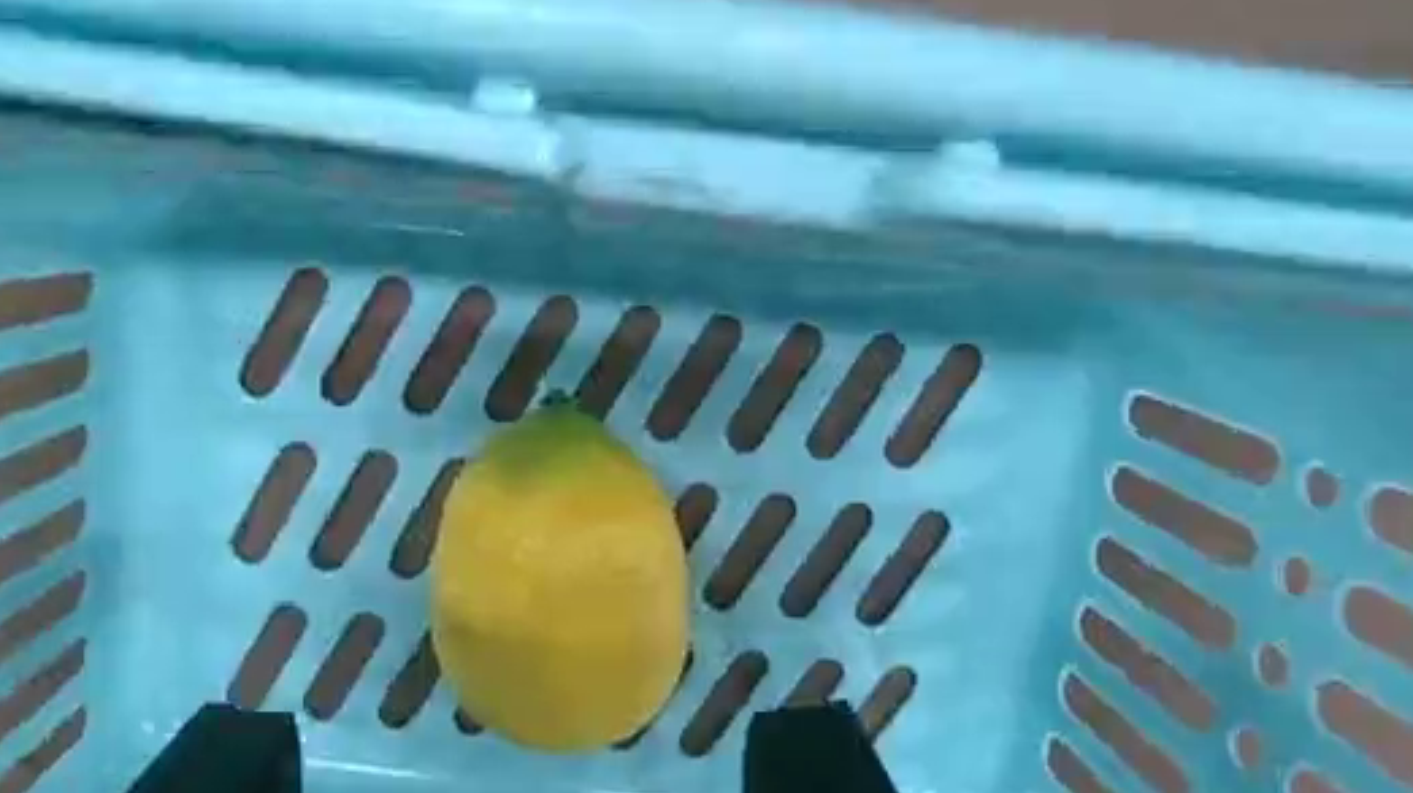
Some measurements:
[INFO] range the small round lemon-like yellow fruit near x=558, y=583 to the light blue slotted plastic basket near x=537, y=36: 15.9 cm
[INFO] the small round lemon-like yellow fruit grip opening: 6.1 cm
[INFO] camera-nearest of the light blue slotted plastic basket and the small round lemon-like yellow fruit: The light blue slotted plastic basket
